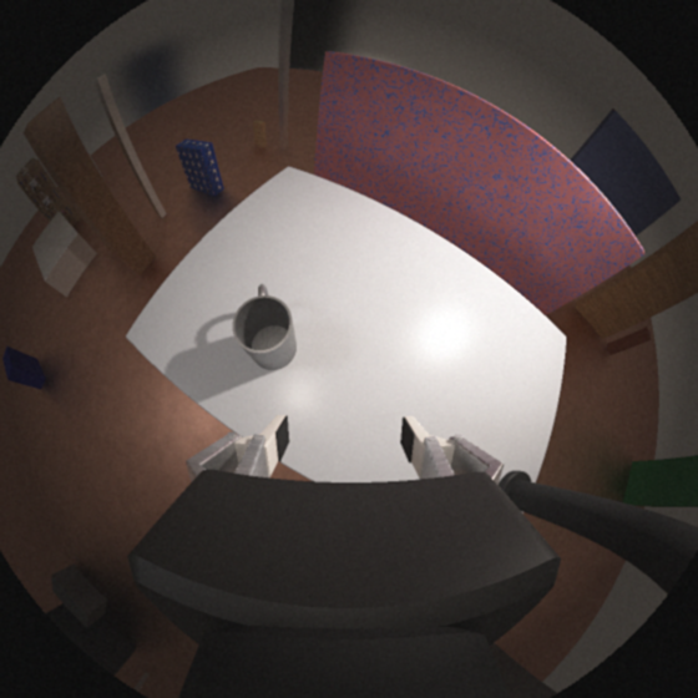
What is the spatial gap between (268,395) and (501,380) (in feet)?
1.336

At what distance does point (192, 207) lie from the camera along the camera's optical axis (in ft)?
3.894

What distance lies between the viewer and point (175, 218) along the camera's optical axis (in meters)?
1.149

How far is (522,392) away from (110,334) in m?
1.699

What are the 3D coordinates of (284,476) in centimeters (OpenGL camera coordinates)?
(-25.5, -50.7, -88.4)

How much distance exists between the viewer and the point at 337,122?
445 millimetres

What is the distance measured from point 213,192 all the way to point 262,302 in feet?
4.874

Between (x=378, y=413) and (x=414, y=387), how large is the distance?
2.82 inches

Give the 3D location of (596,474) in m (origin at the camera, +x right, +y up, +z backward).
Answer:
(1.917, -0.970, -1.075)

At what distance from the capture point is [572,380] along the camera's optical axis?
124.2cm

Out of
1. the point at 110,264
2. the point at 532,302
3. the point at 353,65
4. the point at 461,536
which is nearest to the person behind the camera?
the point at 461,536

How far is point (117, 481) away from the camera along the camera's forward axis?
715 millimetres

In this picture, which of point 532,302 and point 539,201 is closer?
point 539,201

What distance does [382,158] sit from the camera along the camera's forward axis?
1.638ft

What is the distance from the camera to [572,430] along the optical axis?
3.730 feet

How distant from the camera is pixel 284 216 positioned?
0.441 m

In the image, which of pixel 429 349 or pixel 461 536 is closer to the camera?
pixel 461 536
